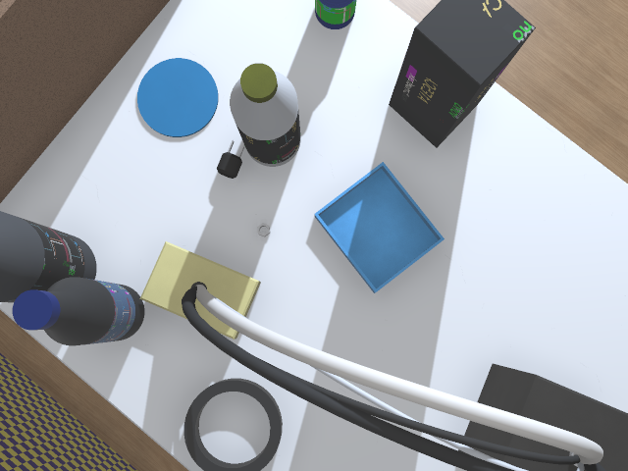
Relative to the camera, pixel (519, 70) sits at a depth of 57 inches.
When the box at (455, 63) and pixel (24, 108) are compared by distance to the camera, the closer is the box at (455, 63).
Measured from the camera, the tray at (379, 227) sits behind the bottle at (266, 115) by 6 inches.
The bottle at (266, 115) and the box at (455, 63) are 7 inches apart.
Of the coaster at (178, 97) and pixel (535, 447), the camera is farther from the coaster at (178, 97).
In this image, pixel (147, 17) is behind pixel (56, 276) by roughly 5 inches.
